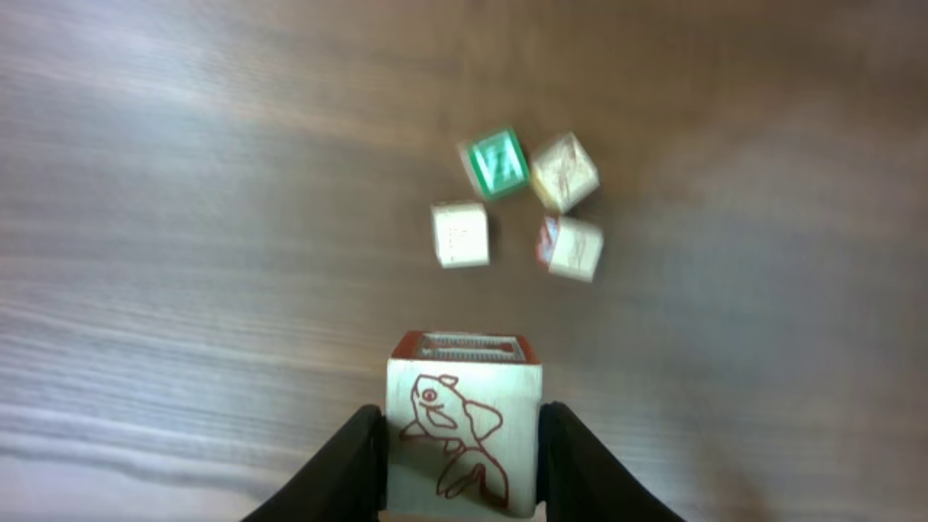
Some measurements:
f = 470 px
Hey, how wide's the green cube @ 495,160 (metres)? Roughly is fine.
approx. 0.03 m
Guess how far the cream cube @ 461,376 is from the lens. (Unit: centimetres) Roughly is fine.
approx. 9 cm
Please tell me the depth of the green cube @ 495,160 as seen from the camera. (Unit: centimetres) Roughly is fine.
approx. 27 cm
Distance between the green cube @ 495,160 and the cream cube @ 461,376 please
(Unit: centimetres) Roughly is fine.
approx. 20 cm
